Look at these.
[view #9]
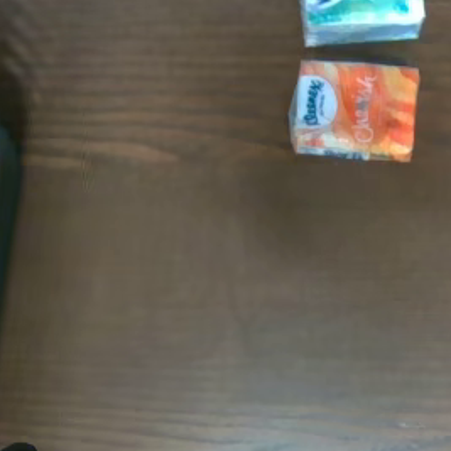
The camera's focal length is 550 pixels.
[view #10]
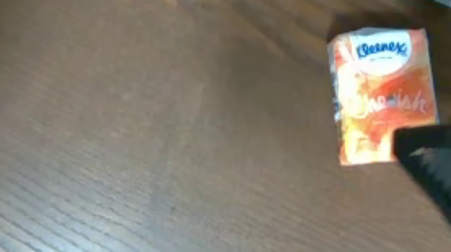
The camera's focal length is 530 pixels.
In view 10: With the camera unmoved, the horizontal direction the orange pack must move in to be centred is left.
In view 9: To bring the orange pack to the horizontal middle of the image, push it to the left.
